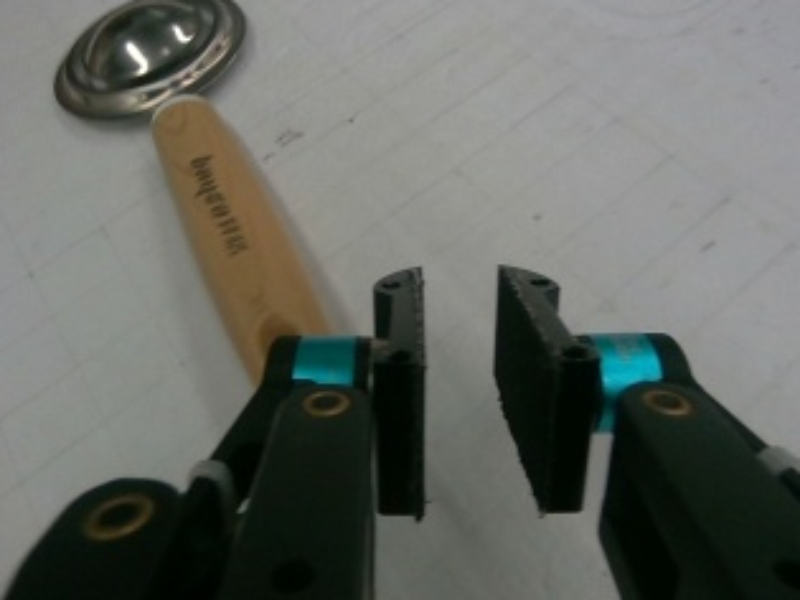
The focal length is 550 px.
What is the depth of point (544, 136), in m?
0.167
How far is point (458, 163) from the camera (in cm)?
16.6
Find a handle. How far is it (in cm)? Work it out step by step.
Location: (245, 250)
Edges: (194, 250), (274, 213)
Span in pixels = sqrt((274 - 194)^2 + (250 - 213)^2) = 88 px
Actual span ≈ 2.2 cm
Depth = focal length * actual span / span in pixels = 550 * 2.2 / 88 = 13.8 cm
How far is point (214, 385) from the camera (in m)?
0.143
